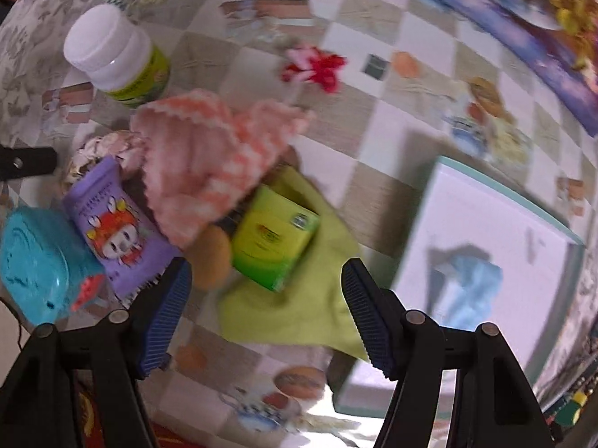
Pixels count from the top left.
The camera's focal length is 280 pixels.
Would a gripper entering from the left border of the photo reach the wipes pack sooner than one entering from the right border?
yes
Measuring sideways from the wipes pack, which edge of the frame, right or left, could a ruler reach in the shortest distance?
left
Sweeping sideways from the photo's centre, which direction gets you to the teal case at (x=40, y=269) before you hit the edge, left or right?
left
